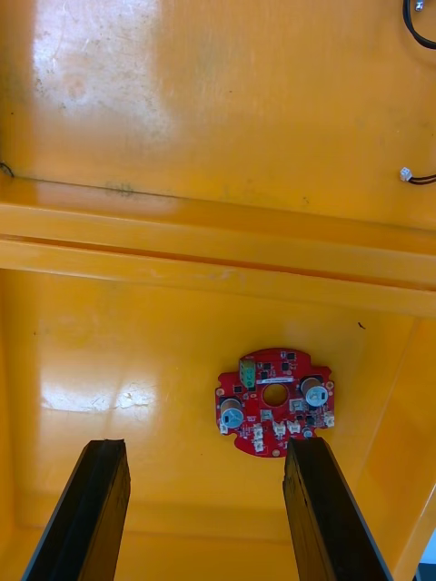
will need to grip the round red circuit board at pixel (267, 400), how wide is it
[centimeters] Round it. 9 cm
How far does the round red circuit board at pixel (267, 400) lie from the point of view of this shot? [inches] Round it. 11 in
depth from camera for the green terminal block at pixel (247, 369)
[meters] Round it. 0.26 m
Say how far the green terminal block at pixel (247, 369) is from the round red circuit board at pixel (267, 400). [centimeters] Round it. 4 cm
